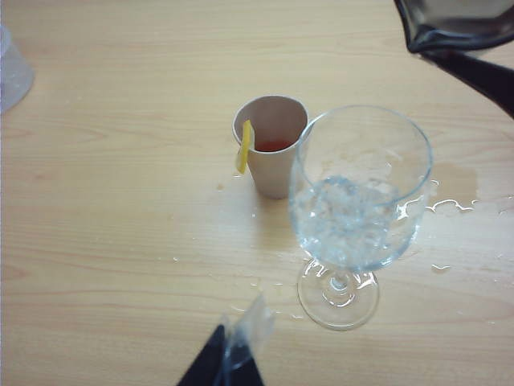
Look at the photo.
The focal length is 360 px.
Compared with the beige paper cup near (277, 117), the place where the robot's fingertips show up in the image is lower.
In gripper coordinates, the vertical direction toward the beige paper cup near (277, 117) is down.
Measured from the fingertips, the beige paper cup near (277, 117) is 30.8 cm away.
